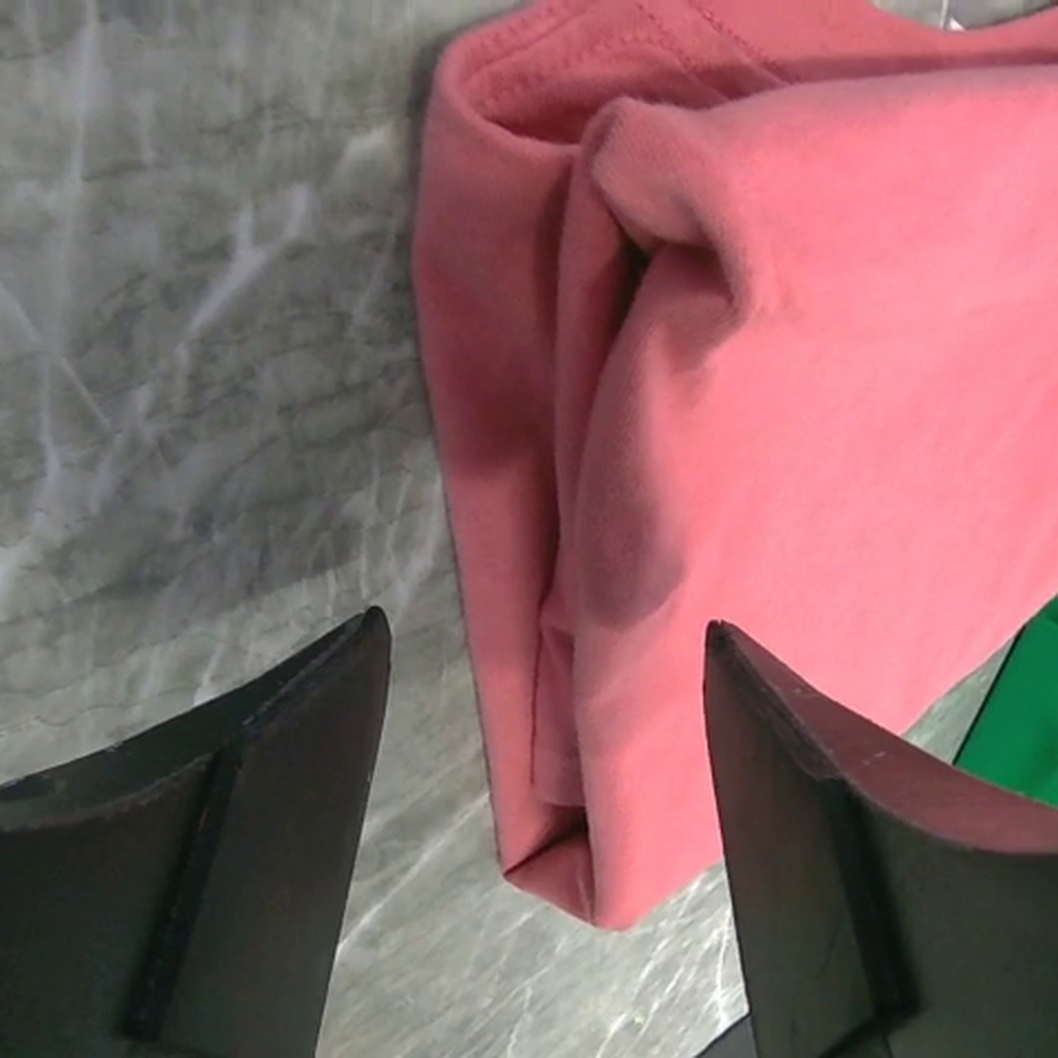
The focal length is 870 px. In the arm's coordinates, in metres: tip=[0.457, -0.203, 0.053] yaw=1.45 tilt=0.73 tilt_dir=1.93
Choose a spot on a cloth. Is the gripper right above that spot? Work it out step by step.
Cloth: pixel (810, 296)
Going straight down, the gripper lands at: (434, 541)
Offset right in the image ~ 0.040 m
Offset up in the image ~ 0.055 m
Image right, in the arm's axes = (cos(yaw), sin(yaw)) = (cos(1.45), sin(1.45)) = (0.121, 0.993)
Image up, in the arm's axes = (-sin(yaw), cos(yaw)) = (-0.993, 0.121)
Move = offset right * image right + offset up * image up = 0.040 * (0.121, 0.993) + 0.055 * (-0.993, 0.121) = (-0.050, 0.046) m
New position = tip + move = (0.457, -0.203) + (-0.050, 0.046) = (0.407, -0.157) m
Distance to move = sqrt((-0.050)**2 + 0.046**2) = 0.068 m
Lined up (within 0.02 m)? 0.068 >= 0.02, so no
